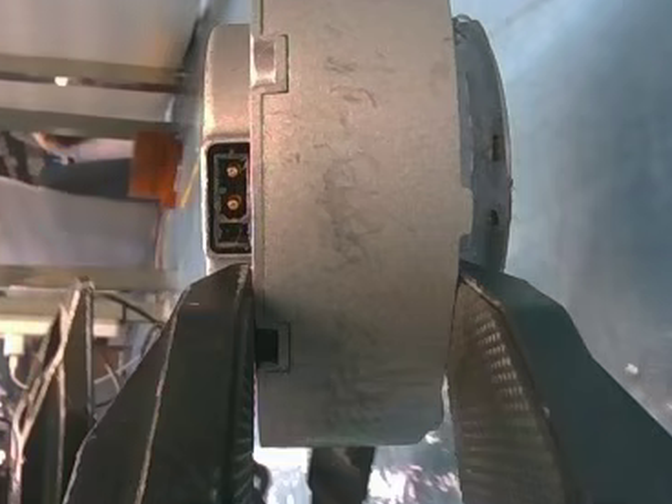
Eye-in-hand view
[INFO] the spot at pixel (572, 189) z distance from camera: 7in.
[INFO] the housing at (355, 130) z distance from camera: 3in.
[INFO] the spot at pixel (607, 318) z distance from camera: 7in.
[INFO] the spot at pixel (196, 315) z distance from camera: 3in.
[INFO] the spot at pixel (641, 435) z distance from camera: 3in.
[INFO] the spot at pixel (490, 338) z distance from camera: 3in.
